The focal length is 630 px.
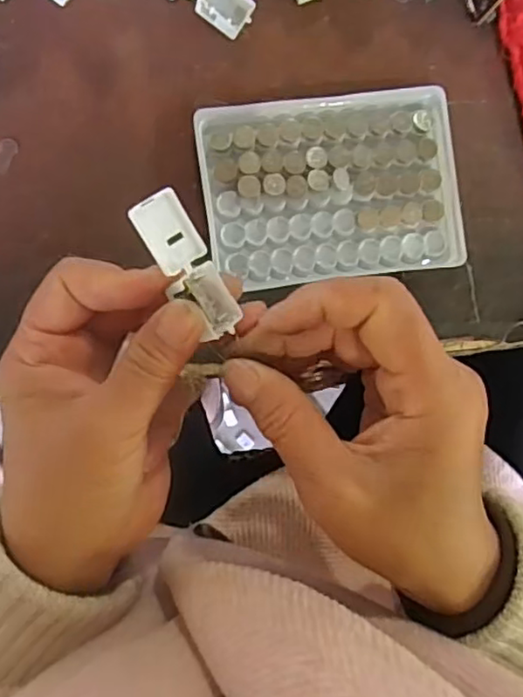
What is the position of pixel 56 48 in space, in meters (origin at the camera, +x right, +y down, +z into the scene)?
(-0.104, -0.152, 0.312)

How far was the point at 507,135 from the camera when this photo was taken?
1.094ft

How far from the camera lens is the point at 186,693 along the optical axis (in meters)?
0.228

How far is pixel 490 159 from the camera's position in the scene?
1.090 feet

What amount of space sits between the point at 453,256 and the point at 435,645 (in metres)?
0.185

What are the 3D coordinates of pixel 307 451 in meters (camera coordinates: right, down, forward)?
(0.016, 0.036, 0.221)

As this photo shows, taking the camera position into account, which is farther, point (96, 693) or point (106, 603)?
point (106, 603)

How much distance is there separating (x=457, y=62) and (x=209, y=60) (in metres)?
0.132

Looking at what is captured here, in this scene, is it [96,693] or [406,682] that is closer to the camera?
[406,682]

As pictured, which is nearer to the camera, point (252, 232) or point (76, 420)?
point (76, 420)

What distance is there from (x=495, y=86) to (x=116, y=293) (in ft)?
0.780

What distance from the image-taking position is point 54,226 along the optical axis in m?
0.318

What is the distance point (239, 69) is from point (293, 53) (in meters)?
0.030

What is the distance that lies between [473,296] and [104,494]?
0.214 m

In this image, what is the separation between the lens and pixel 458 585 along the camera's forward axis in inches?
9.26

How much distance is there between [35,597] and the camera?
0.233 m

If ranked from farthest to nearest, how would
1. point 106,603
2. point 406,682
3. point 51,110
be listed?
point 51,110
point 106,603
point 406,682

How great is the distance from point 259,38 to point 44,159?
12.8 cm

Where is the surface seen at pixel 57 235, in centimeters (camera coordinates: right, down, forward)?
(-10.5, -5.8, 31.8)

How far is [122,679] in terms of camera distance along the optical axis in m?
0.234

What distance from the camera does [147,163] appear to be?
12.51 inches

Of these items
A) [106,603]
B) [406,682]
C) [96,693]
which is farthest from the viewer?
[106,603]

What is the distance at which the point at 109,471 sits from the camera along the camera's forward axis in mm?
228
